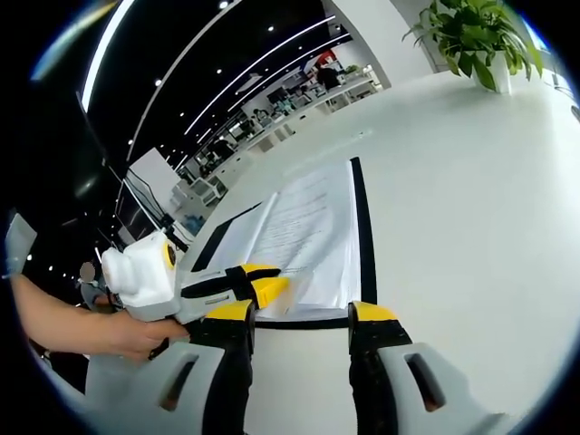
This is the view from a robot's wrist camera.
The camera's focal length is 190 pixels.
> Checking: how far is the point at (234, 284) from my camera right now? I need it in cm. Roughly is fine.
21 centimeters
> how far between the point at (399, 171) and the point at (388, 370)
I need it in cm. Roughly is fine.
27 centimeters
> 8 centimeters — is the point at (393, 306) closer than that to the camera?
no
